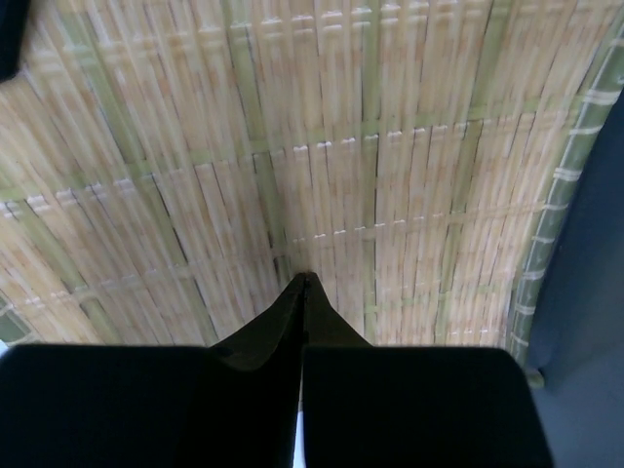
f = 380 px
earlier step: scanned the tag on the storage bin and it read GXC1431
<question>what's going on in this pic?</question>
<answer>a close-up from a gripper camera shows a tan and green slatted mat, with dark gripper fingers at the bottom and a dark bluish surface on the right.</answer>
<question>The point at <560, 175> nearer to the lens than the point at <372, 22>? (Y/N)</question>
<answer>N</answer>
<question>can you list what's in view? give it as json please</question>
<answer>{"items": ["tan and green slatted mat", "dark gripper fingers", "dark bluish surface", "black object at the top left corner"]}</answer>
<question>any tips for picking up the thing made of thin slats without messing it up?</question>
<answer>grip it gently by an edge and avoid snagging or pulling the stitching that holds the slats together.</answer>
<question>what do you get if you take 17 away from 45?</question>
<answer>28</answer>
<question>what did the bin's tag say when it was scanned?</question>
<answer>it read GXC1431</answer>
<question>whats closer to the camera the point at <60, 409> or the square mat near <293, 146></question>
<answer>point at <60, 409></answer>
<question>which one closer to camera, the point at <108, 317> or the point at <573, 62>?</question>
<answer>point at <573, 62></answer>
